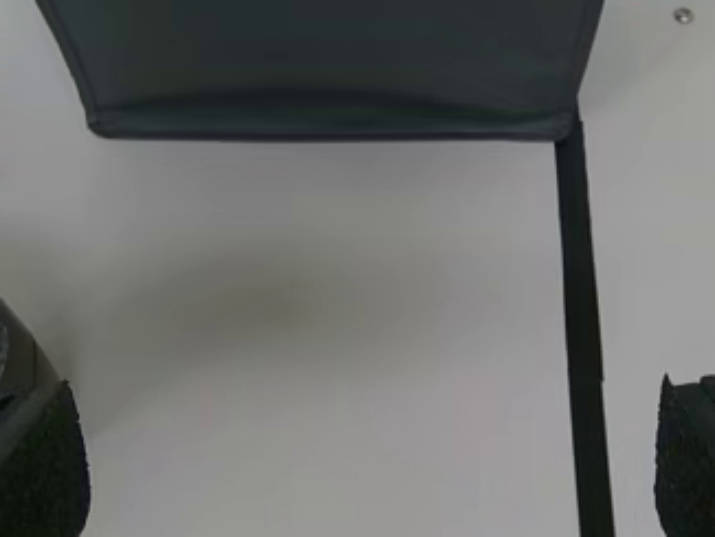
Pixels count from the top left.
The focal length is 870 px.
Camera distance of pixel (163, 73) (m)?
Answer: 0.507 m
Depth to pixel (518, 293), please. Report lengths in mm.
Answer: 488 mm
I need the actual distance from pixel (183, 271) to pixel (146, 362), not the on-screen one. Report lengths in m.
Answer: 0.058 m
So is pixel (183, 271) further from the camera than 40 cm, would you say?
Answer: Yep
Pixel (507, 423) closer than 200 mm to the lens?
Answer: Nope
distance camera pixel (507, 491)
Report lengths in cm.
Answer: 43.1 cm
